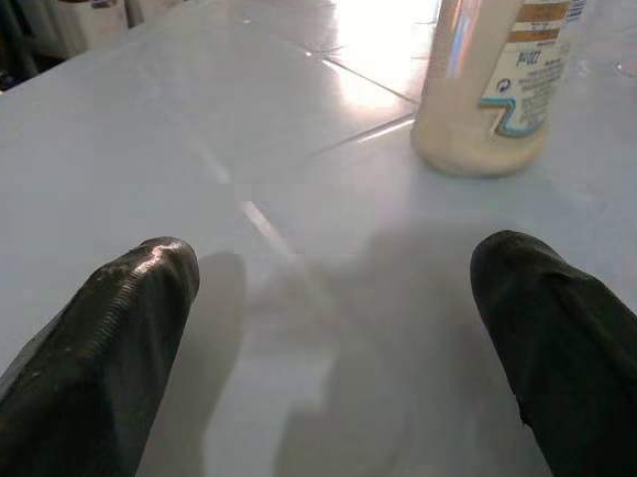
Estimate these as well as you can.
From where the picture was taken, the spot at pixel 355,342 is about 4.3 inches away.
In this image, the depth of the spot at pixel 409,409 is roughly 3.8 inches.
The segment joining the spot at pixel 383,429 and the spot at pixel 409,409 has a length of 0.3 inches.
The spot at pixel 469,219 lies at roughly 5.9 inches from the camera.
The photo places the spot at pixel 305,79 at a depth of 10.1 inches.
